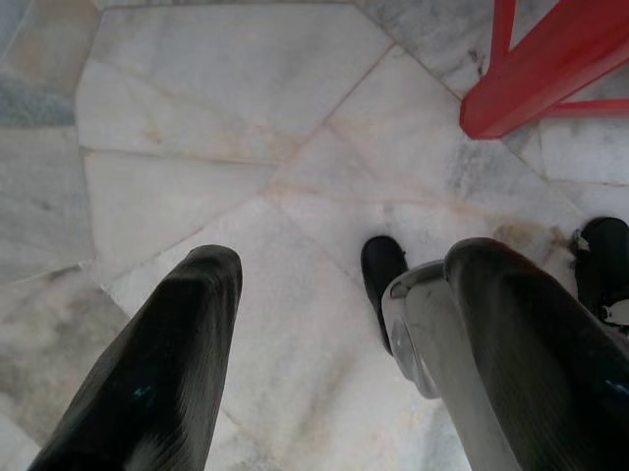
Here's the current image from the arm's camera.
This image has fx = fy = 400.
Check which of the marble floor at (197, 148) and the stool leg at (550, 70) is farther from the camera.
The marble floor sits farther back.
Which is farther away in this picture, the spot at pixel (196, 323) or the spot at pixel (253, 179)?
I think the spot at pixel (253, 179).
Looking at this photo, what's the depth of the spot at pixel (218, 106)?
Around 653 mm.
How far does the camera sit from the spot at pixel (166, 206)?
Estimated at 670 mm.
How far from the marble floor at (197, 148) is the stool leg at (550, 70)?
Roughly 509 mm.
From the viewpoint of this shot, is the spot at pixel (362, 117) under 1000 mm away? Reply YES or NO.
YES
